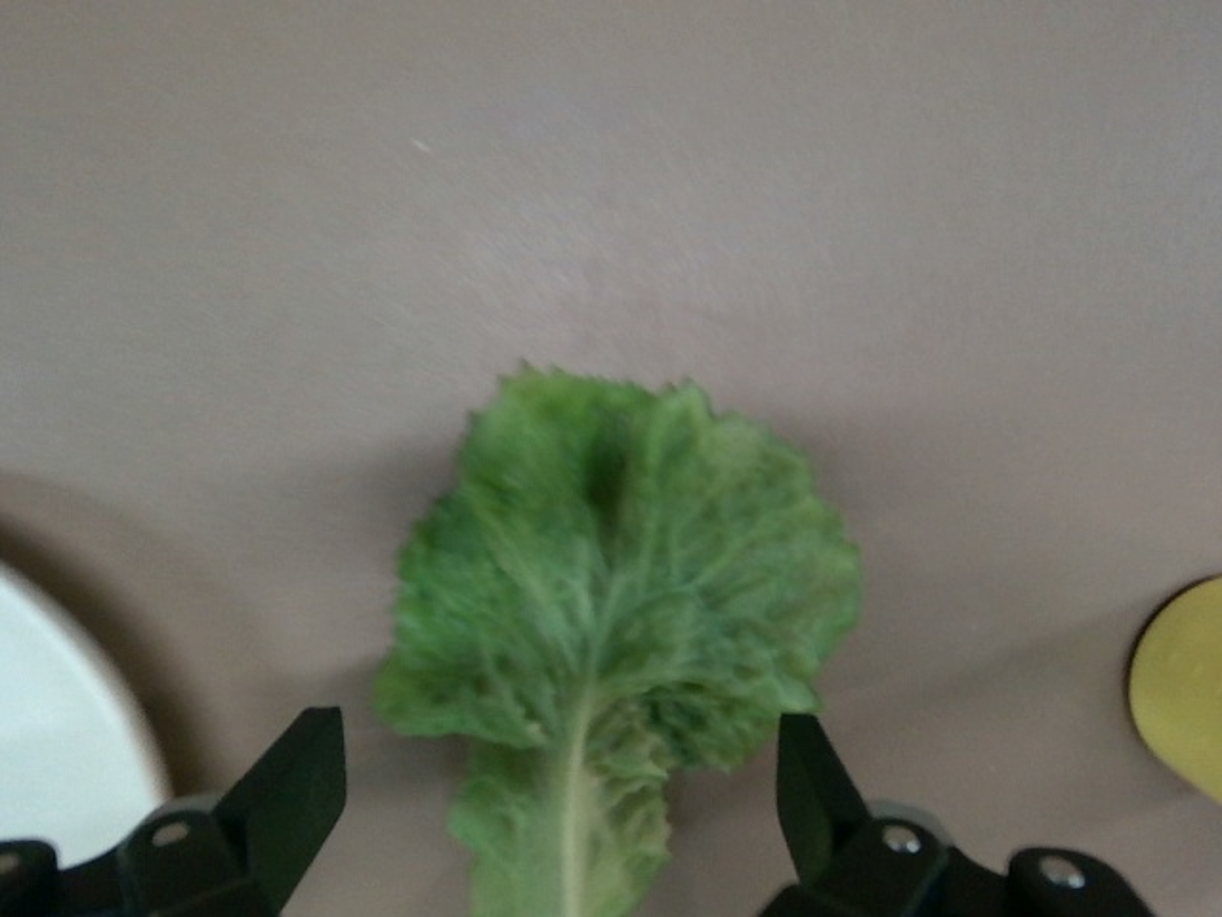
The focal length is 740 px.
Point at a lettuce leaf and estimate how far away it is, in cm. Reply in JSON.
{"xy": [613, 585], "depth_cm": 19.0}
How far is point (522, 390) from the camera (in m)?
0.20
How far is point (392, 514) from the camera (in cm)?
20.5
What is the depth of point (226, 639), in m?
0.21
